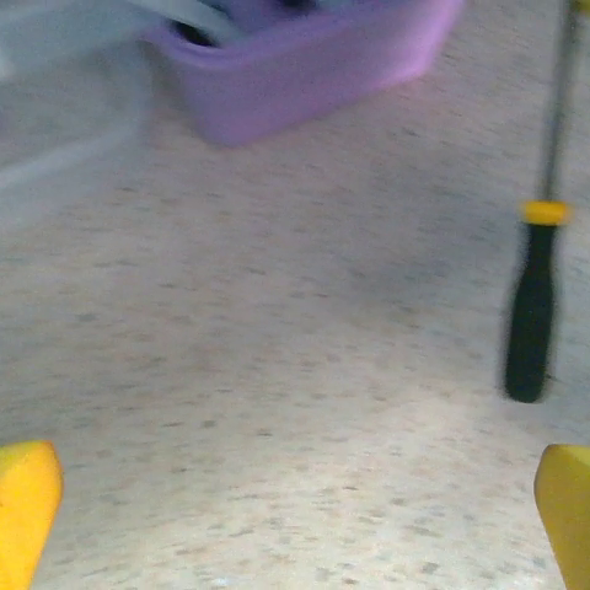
Question: Where's the black-handled screwdriver seen at (530, 309) relative to the claw, left or right?
Answer: right

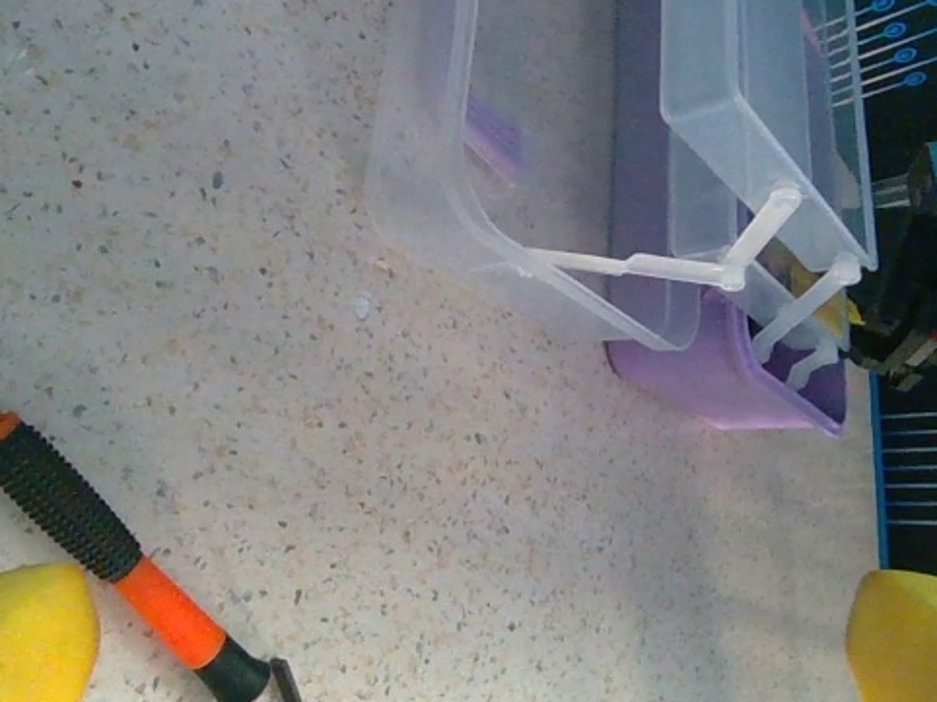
Question: Where's the orange-black screwdriver seen at (100, 547) relative to the claw, left or right?
Answer: left

